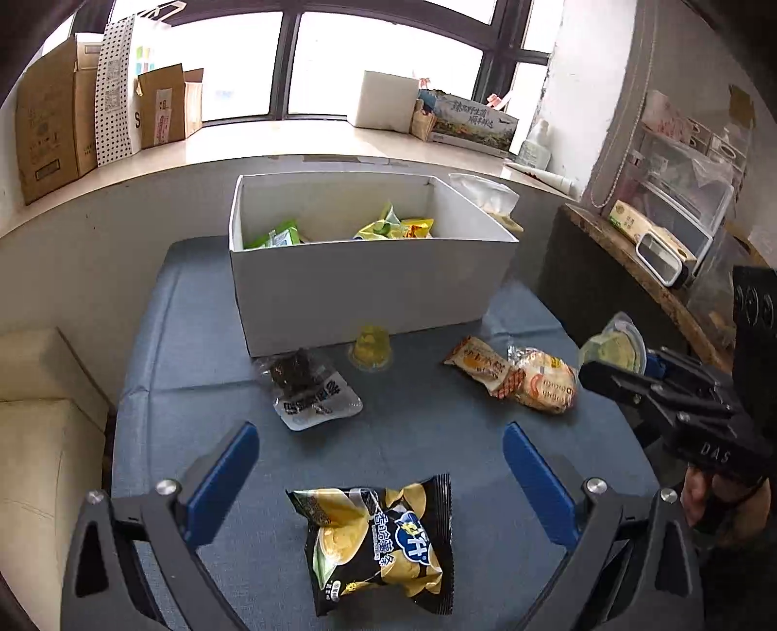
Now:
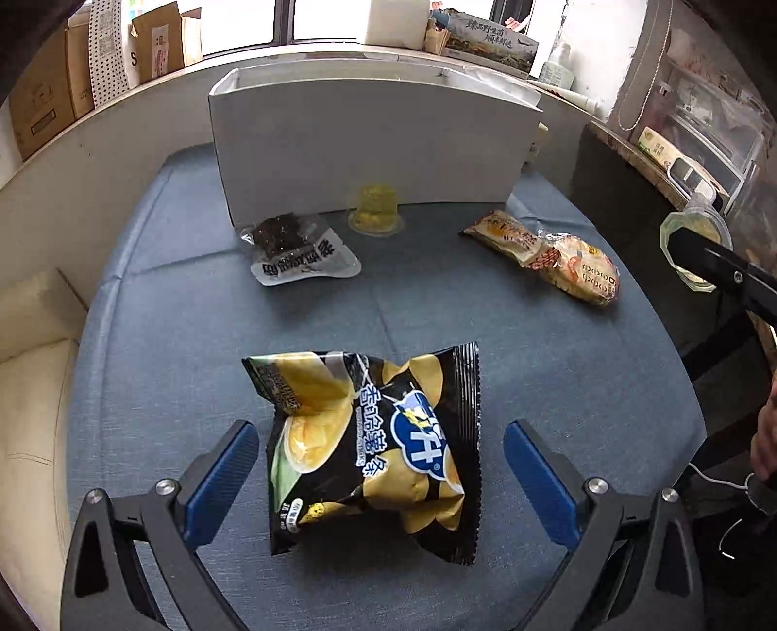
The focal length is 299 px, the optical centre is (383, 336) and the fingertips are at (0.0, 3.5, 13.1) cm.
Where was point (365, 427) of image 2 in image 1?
[379, 537]
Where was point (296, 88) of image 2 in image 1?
[304, 250]
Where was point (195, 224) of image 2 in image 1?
[213, 344]
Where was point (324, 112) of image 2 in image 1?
[329, 271]
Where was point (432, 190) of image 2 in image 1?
[417, 319]
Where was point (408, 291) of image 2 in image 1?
[400, 425]
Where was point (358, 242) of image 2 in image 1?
[358, 378]
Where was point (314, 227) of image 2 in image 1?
[323, 369]
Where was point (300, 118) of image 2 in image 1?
[310, 276]
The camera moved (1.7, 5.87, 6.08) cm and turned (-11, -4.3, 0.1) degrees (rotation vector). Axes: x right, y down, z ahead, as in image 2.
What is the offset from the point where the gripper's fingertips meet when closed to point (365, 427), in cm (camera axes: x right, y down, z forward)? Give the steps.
Same point in image 1: (379, 537)
Lens distortion: too large to triangulate
Estimated depth ≈ 11.1 cm
Right of the camera = (x - centre x) · depth / focal length = (365 - 383) · 11.1 / 299 = -0.7 cm
Down from the camera = (y - centre y) · depth / focal length = (427 - 336) · 11.1 / 299 = 3.4 cm
Offset = (right, down, depth) - fingertips = (-0.7, 3.4, 11.1) - (0.0, 3.5, 13.1) = (-0.7, -0.1, -2.0) cm
Between the fingers? yes
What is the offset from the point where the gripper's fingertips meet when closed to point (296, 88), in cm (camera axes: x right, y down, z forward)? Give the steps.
Same point in image 1: (304, 250)
Lens distortion: too large to triangulate
Estimated depth ≈ 13.8 cm
Right of the camera ≈ -5.7 cm
Down from the camera ≈ -16.2 cm
Offset = (right, down, depth) - fingertips = (-5.7, -16.2, 13.8) - (0.0, 3.5, 13.1) = (-5.7, -19.7, 0.7) cm
Between the fingers? no
